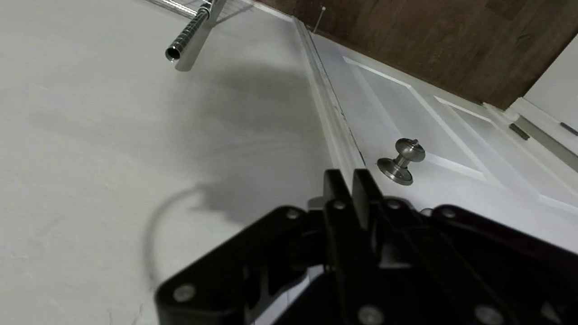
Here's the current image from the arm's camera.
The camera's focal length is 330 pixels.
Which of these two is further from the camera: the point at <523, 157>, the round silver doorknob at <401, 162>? The point at <523, 157> is further.
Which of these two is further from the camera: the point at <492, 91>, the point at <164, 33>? The more distant is the point at <492, 91>.
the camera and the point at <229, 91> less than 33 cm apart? No.
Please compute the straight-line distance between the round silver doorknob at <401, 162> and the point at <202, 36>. My estimate is 46.2 cm.
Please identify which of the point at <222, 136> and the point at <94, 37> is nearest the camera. The point at <222, 136> is closest.
